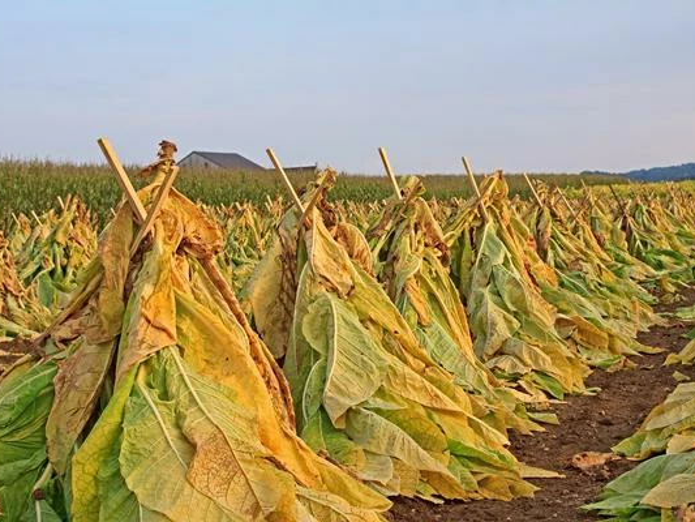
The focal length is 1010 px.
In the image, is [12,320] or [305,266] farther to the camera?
[12,320]

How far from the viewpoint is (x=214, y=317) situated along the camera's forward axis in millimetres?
3663

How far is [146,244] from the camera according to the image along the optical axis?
368 cm

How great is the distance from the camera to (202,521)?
10.2ft

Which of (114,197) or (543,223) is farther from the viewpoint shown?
(114,197)

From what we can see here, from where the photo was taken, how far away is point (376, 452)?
15.3 ft

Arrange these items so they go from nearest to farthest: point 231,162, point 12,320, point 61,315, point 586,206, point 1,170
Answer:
point 61,315 < point 12,320 < point 586,206 < point 1,170 < point 231,162

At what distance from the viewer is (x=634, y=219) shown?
16.7 metres

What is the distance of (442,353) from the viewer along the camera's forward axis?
21.7 feet

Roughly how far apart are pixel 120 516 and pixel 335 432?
1.72m

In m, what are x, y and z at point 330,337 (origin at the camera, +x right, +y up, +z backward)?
(-0.08, -0.38, -5.05)

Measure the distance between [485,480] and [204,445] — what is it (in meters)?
2.29

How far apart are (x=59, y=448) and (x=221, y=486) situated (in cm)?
69

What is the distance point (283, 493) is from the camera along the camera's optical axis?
322 cm

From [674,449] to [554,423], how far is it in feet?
6.19

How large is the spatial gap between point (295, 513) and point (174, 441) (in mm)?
458

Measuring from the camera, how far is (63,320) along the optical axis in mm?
3859

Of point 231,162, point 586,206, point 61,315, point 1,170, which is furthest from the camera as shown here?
point 231,162

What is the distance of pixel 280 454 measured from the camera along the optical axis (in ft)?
11.9

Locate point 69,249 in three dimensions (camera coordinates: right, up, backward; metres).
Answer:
(-3.44, 0.14, -12.47)

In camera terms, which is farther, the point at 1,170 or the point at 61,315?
the point at 1,170

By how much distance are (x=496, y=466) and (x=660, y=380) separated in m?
3.58

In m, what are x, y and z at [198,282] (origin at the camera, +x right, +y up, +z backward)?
(-0.57, -0.08, -3.87)
